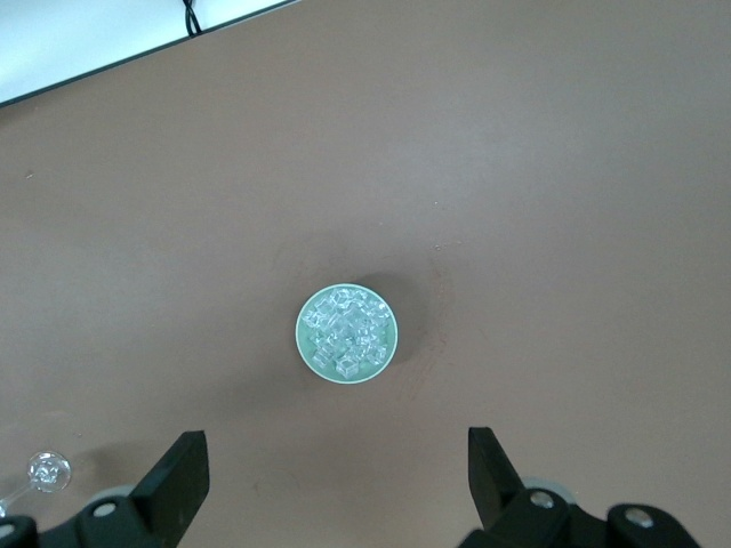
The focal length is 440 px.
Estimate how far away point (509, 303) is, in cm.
61.0
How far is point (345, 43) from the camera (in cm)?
58.2
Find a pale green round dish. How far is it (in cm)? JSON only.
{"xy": [303, 331], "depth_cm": 58.7}
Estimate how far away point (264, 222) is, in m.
0.619
